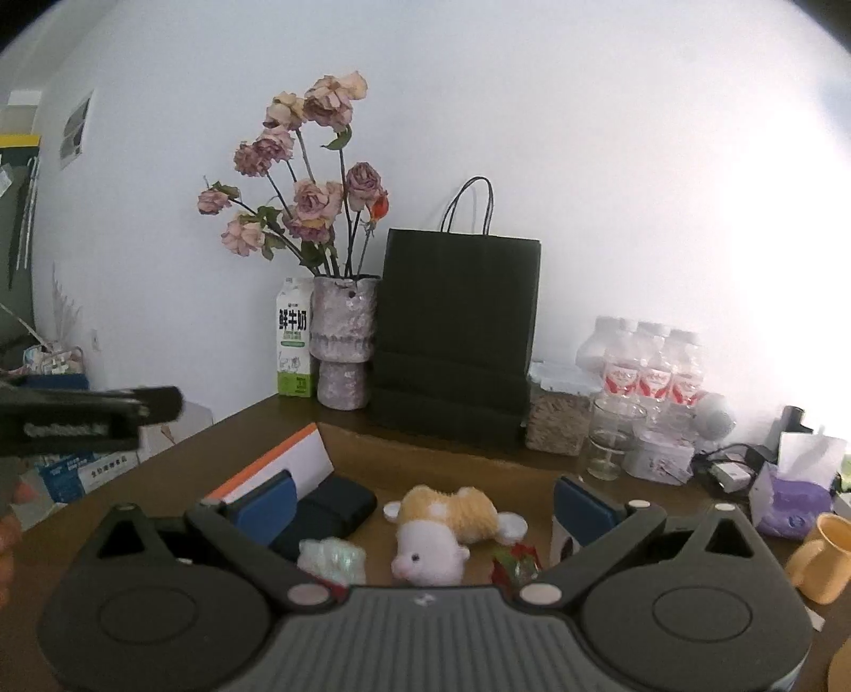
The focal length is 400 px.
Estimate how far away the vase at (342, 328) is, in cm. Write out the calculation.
Actual size ≈ 14.6 cm
Opposite edges: (340, 362), (346, 279)
Size in pixels = √((346 − 340)² + (362 − 279)²) = 83 px
Distance from the camera = focal length × actual size / size in pixels = 400 × 14.6 / 83 = 70.4 cm
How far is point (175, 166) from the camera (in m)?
0.843
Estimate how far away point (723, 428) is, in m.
0.538
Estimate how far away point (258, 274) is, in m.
0.839
